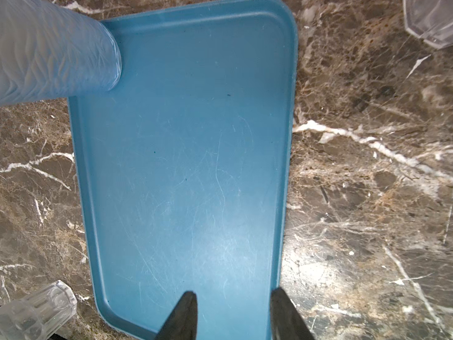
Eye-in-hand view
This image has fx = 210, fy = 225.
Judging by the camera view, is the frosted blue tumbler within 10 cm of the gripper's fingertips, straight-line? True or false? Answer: false
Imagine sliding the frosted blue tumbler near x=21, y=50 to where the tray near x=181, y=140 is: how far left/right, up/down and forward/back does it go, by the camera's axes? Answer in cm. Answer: right: 10 cm, down: 5 cm and forward: 7 cm
